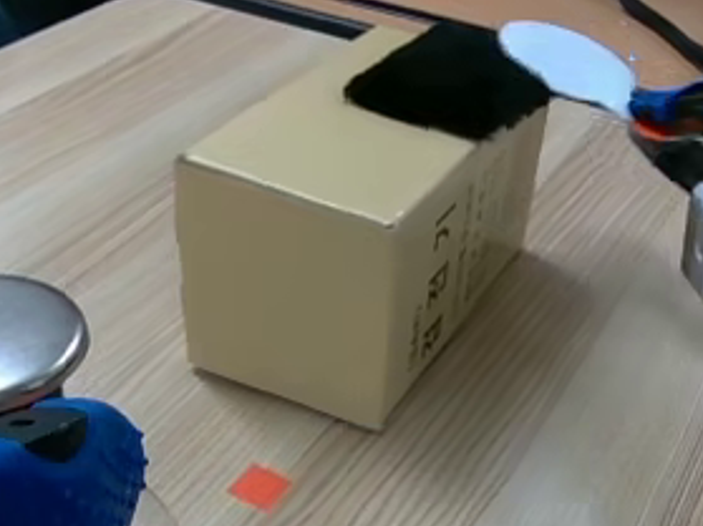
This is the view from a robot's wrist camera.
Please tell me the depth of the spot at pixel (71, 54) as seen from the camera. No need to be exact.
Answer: 73 centimetres.
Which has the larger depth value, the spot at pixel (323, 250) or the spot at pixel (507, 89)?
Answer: The spot at pixel (507, 89).
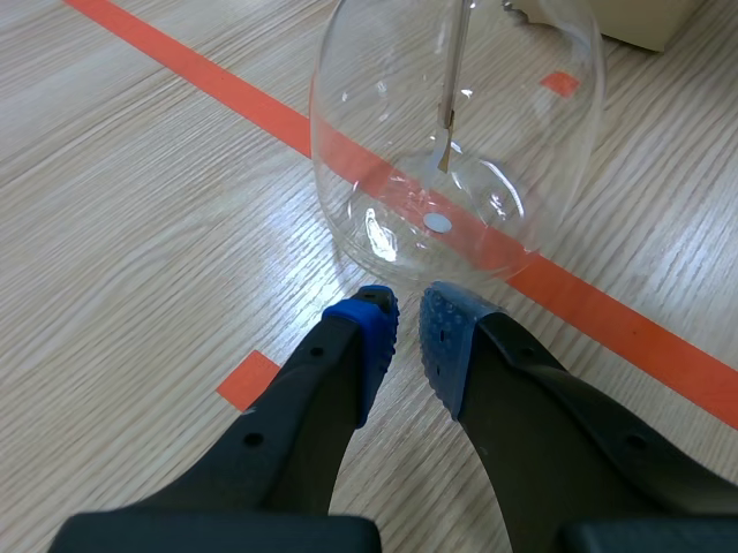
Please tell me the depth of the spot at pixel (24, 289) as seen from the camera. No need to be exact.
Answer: 18 centimetres.
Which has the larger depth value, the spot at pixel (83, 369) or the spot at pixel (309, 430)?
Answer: The spot at pixel (83, 369).
